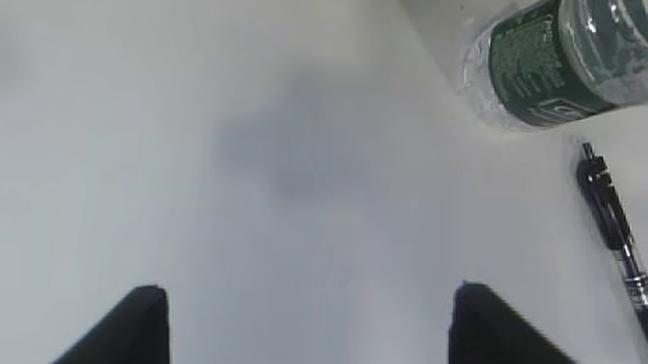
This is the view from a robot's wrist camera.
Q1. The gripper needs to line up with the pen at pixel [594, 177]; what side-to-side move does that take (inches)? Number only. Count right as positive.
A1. +6.0

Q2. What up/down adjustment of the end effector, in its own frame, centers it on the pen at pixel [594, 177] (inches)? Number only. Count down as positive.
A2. +2.7

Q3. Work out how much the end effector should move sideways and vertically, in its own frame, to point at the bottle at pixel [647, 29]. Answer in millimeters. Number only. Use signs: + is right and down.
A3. [+124, -25]

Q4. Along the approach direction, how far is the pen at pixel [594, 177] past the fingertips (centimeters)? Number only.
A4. 23.6

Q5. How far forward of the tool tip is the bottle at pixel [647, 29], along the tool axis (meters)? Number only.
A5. 0.152

